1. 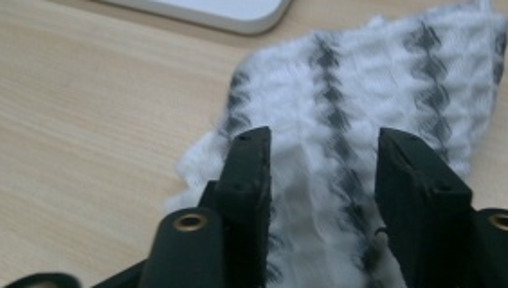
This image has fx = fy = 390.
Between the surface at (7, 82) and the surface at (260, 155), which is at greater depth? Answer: surface at (7, 82)
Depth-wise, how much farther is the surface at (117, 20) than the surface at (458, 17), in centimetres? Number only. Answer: 9
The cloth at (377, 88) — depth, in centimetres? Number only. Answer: 11
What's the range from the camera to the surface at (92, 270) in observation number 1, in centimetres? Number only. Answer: 14
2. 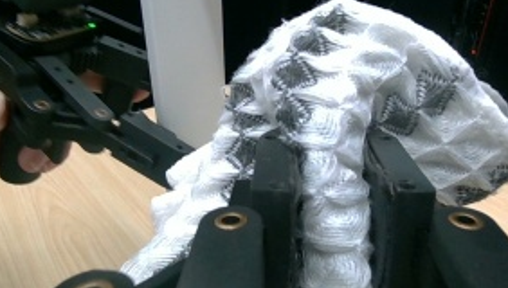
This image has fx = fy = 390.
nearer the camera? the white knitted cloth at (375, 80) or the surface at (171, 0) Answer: white knitted cloth at (375, 80)
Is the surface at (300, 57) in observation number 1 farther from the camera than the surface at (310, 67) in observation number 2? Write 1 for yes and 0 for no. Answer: 1
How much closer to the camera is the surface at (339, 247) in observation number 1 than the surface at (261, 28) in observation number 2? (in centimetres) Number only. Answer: 153
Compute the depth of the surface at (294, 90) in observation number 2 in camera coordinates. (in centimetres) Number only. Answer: 9
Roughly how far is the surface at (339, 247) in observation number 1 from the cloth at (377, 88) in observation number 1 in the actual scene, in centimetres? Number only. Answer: 5
